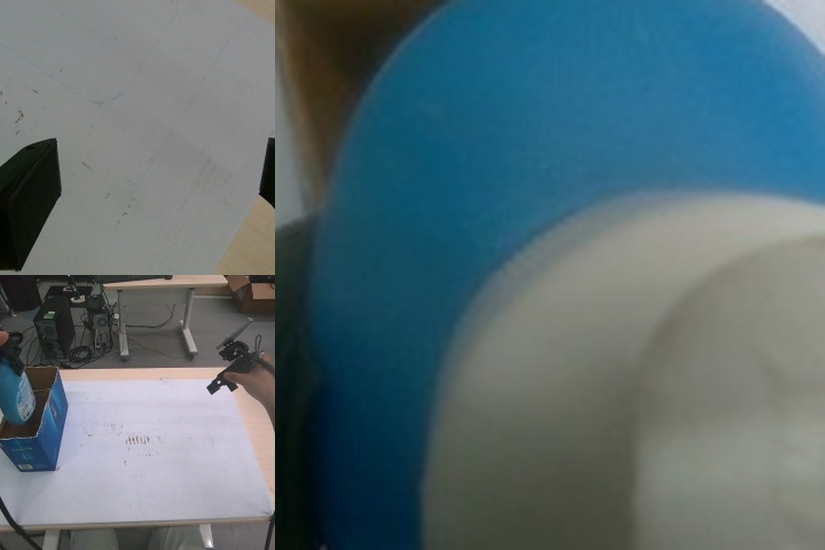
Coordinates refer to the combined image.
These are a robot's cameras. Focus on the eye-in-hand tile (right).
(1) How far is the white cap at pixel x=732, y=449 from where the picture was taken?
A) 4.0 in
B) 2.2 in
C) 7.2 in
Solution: B) 2.2 in
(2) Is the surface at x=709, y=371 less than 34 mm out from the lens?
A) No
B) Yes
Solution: A) No
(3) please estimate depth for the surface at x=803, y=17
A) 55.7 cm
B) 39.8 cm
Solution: B) 39.8 cm
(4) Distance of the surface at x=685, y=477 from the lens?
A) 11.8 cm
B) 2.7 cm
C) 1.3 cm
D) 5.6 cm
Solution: D) 5.6 cm
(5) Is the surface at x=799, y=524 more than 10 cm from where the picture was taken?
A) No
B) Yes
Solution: A) No
